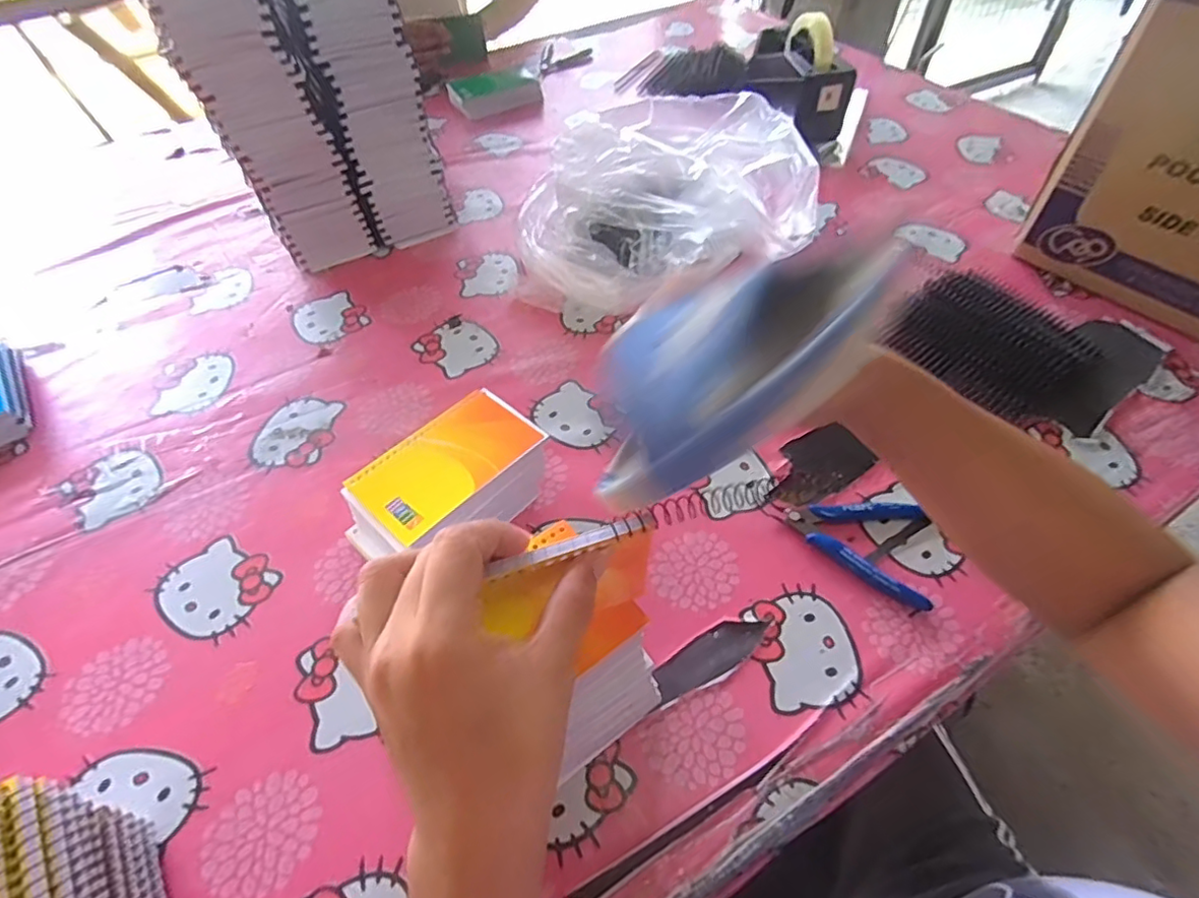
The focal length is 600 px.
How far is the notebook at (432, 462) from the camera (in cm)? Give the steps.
Opposite edges: (368, 545), (539, 428)
Real span: about 15.6 cm
Apparent span = sqrt((539 - 368)^2 + (545 - 428)^2) = 207 px
Depth = focal length * real span / apparent span = 600 * 15.6 / 207 = 45.2 cm
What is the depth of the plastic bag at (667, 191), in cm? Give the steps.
Opposite edges: (517, 244), (818, 164)
Real span: about 34.5 cm
Apparent span = sqrt((818 - 517)^2 + (244 - 164)^2) = 311 px
Depth = focal length * real span / apparent span = 600 * 34.5 / 311 = 66.6 cm
